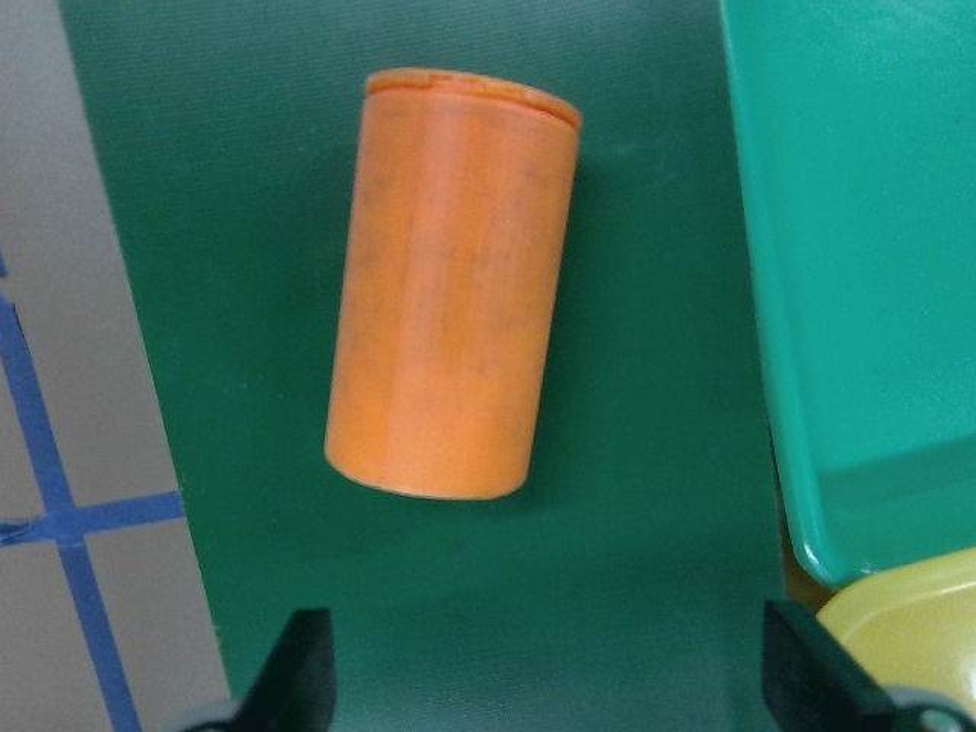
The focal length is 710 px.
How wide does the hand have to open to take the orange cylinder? ~1.7 inches
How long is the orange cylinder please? ~3.2 inches
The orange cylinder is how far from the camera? ~5.2 inches
